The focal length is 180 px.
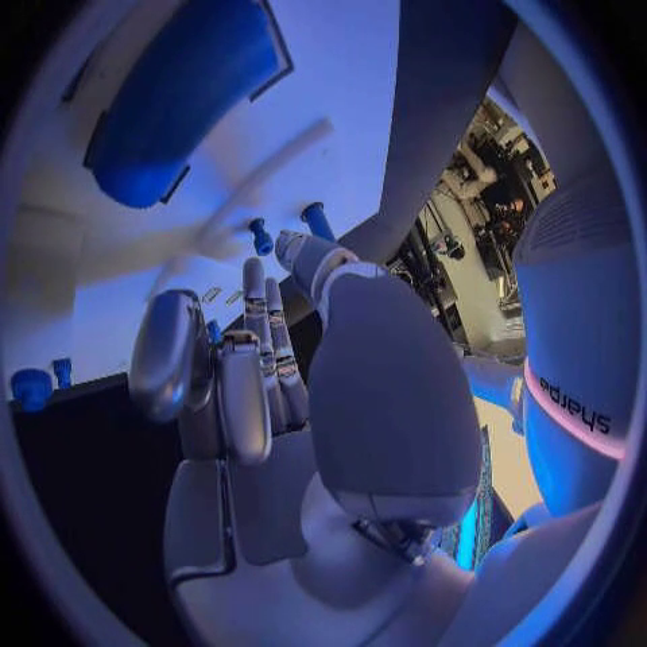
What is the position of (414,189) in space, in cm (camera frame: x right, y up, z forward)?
(14.1, 15.8, 21.8)

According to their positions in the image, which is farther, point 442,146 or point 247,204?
point 442,146

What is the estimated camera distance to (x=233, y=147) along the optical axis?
68 mm

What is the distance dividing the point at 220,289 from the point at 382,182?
19.3cm

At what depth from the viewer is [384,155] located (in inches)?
5.04

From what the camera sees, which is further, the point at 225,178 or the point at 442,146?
the point at 442,146

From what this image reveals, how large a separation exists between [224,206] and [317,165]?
0.065m

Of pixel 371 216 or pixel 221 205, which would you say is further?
pixel 371 216

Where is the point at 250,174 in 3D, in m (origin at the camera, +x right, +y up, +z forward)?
(-0.039, 0.068, 0.085)

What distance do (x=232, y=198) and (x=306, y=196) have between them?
0.184ft

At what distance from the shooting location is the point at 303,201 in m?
0.128

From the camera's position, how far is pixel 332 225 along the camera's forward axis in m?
0.191

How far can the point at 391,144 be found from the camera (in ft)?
0.389

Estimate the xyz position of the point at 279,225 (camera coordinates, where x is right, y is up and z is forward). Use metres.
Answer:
(-0.032, 0.064, 0.137)

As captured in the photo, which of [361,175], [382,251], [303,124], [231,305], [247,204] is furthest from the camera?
[382,251]

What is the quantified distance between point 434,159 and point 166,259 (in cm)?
29.0

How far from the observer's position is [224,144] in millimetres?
64

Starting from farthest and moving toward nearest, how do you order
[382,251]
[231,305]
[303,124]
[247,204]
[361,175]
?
[382,251] > [231,305] > [361,175] > [247,204] > [303,124]

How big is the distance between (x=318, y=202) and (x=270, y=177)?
0.054 metres

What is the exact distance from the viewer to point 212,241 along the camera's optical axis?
0.366 ft

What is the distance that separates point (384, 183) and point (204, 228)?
0.180 meters

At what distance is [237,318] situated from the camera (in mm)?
287

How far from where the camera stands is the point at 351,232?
0.791 ft
